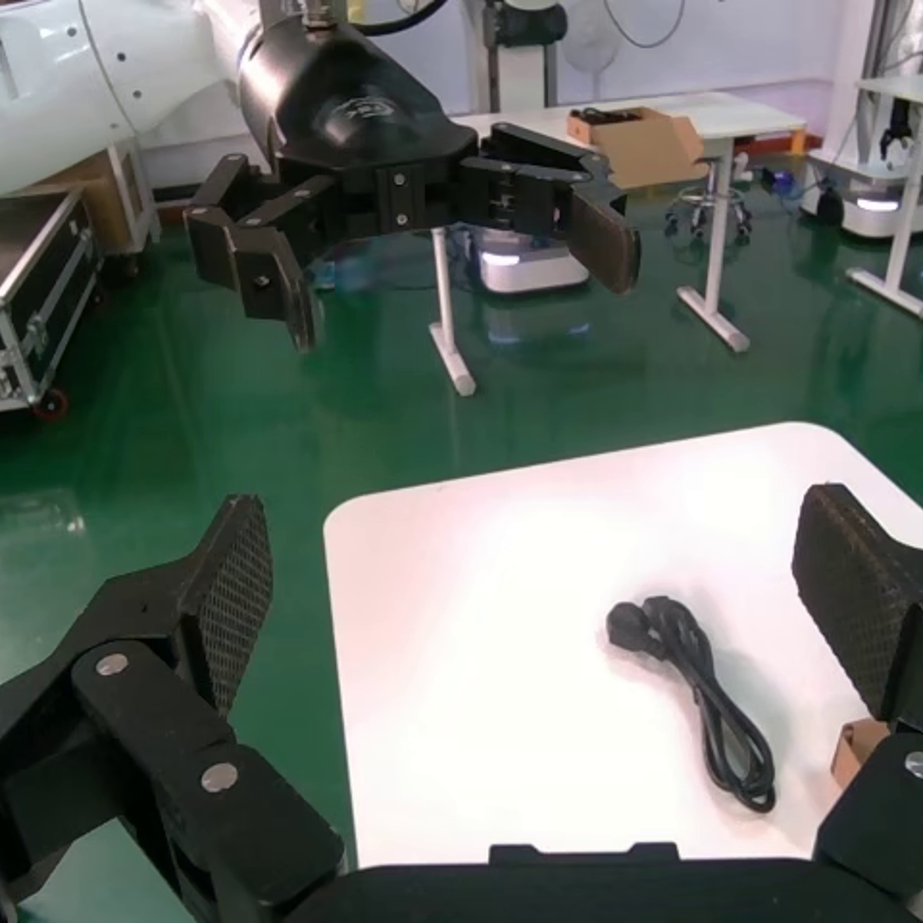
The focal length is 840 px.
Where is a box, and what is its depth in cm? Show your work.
Pixel: (650, 145)
Endpoints: (632, 109), (641, 185)
Apparent span = √((641 - 632)² + (185 - 109)²) = 77 px
Physical span ≈ 20.9 cm
Distance from the camera = focal length × physical span / apparent span = 840 × 20.9 / 77 = 228.0 cm
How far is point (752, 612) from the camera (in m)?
0.725
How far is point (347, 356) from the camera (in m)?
2.859
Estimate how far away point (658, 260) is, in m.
3.528
